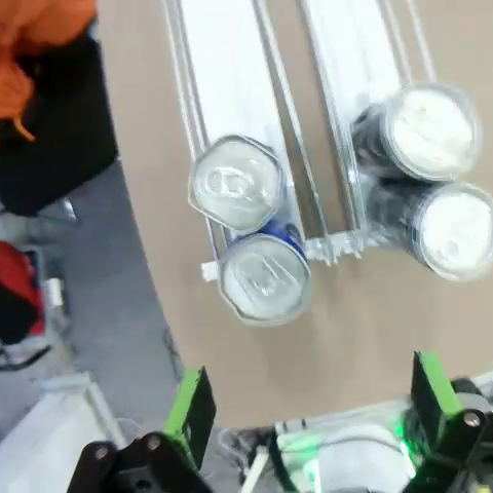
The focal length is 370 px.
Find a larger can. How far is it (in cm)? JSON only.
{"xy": [449, 225], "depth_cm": 19.6}
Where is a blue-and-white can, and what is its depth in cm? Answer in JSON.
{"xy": [264, 277], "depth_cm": 20.4}
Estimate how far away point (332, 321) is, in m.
0.36
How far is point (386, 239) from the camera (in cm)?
34.2
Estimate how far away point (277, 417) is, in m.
0.38
